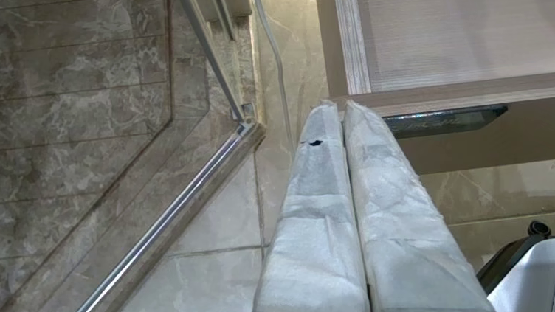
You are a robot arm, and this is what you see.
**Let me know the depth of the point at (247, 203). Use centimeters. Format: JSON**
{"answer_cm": 71.2}

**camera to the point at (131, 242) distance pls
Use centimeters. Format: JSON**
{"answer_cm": 67.0}

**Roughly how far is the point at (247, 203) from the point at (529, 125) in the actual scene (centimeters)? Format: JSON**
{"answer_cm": 47.3}

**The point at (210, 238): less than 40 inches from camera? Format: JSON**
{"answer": true}

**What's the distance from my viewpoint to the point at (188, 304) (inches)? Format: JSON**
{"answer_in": 26.8}

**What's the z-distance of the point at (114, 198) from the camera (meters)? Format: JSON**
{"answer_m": 0.707}

